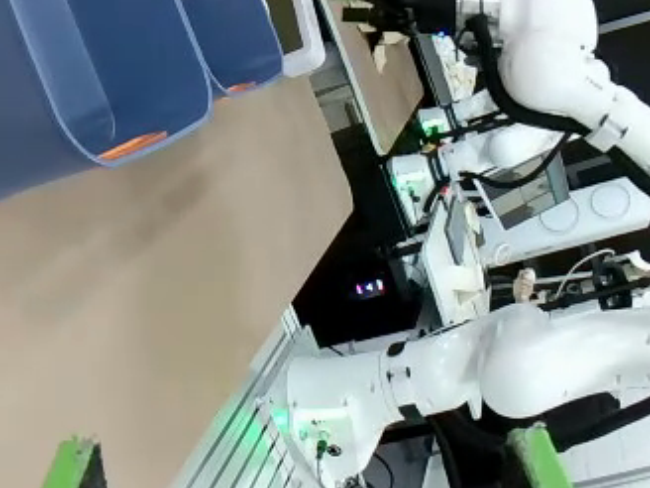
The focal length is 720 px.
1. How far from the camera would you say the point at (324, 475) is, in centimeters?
99.5
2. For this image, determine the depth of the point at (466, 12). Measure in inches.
34.3
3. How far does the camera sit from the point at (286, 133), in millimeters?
925
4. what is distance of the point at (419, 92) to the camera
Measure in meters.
2.675
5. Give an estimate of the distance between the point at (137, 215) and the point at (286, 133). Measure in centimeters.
39.5
